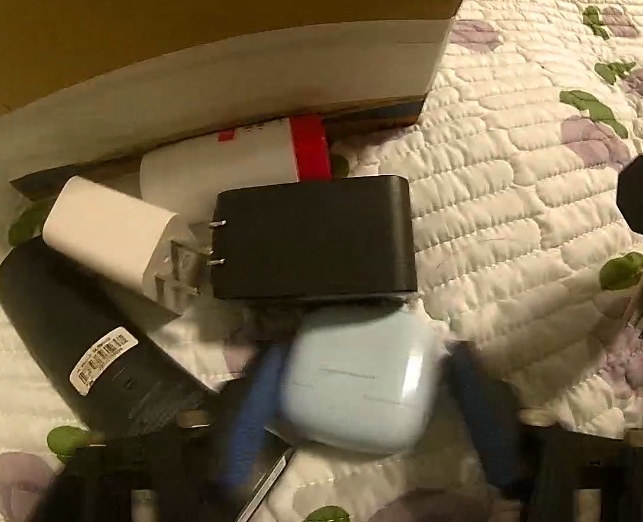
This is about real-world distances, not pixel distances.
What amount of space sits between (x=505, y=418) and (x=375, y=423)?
0.035 meters

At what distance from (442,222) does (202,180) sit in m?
0.094

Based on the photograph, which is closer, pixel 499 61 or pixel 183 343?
pixel 183 343

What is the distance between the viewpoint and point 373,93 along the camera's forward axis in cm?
13.4

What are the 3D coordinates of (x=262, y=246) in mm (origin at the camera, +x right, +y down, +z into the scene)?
(-19, -4, 112)

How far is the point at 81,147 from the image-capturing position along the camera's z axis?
121mm

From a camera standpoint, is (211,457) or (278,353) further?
(278,353)

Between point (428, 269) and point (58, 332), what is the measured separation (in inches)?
5.60

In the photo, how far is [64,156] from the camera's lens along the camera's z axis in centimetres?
12.2

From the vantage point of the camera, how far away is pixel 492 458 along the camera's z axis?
0.210 feet

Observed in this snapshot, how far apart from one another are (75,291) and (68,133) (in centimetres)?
6.2

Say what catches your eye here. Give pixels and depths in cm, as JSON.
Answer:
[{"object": "black tube", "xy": [84, 336], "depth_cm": 10.7}, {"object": "black flat box", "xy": [314, 242], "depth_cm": 11.0}, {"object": "red cap", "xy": [310, 148], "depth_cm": 13.0}, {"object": "open cardboard box", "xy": [202, 0], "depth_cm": 8.1}, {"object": "white plug charger", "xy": [107, 230], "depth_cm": 10.3}, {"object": "light blue rounded case", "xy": [361, 377], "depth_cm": 9.6}]

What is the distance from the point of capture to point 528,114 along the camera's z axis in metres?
0.156

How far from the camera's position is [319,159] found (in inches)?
5.16

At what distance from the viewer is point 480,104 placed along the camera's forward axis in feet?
0.534

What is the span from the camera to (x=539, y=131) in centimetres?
15.0

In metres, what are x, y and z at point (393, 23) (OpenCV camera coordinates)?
(0.022, -0.080, 0.101)

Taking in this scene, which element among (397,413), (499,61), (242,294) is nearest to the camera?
(397,413)
